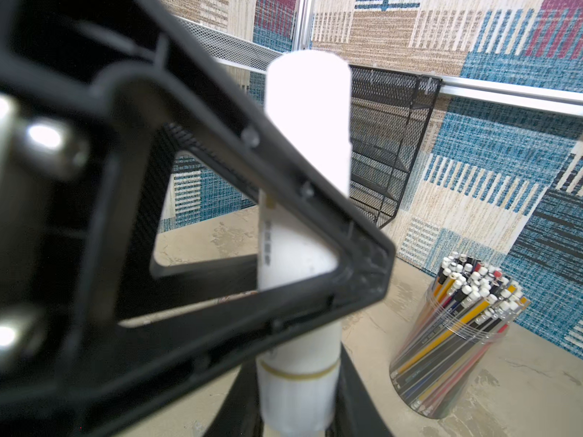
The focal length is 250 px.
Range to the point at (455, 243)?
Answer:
I'd say 0.566 m.
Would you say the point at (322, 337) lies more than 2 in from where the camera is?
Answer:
Yes.
